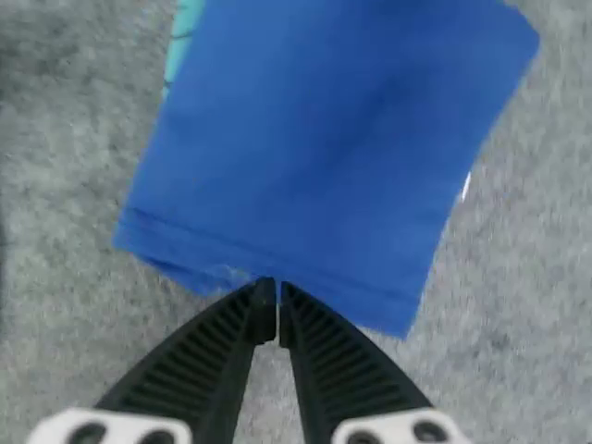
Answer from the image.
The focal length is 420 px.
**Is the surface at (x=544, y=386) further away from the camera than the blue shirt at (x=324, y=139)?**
yes

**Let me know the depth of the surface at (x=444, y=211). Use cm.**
19 cm

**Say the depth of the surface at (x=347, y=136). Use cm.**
19 cm

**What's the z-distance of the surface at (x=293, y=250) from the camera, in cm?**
20 cm

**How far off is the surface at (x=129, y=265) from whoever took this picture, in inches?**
10 in

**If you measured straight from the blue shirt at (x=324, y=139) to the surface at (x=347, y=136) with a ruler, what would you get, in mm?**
11 mm

